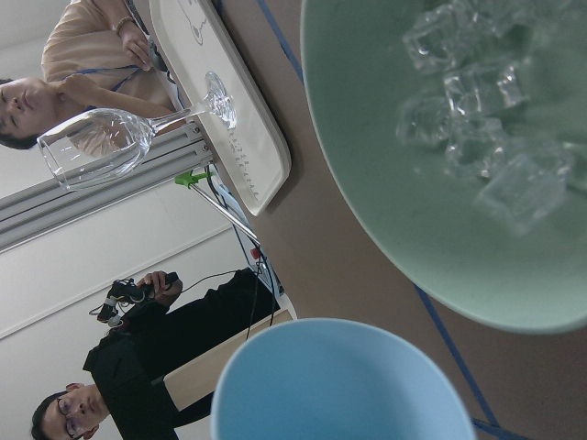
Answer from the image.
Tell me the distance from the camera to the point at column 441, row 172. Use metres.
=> 0.188 m
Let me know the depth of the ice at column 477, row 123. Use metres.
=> 0.172 m
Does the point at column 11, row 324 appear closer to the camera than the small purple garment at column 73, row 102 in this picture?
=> I don't see any small purple garment in this image.
